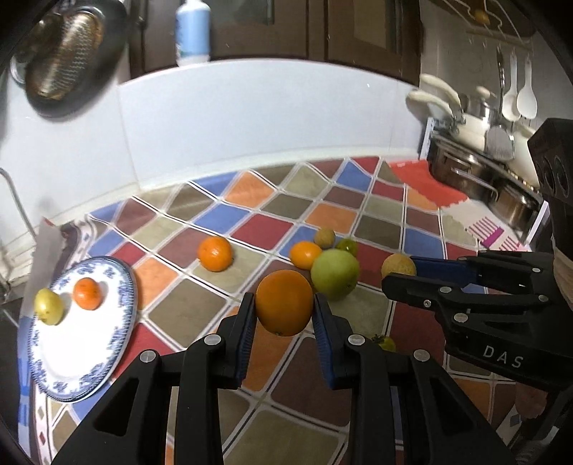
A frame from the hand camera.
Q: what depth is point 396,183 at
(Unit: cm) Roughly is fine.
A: 43 cm.
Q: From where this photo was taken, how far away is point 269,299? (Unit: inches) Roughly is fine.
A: 4 in.
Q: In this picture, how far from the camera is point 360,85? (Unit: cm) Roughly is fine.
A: 36 cm.
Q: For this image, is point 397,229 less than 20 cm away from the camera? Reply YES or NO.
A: NO.
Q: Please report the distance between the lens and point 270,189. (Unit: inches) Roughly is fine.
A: 15 in.
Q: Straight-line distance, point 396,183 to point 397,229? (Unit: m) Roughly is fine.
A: 0.18 m.
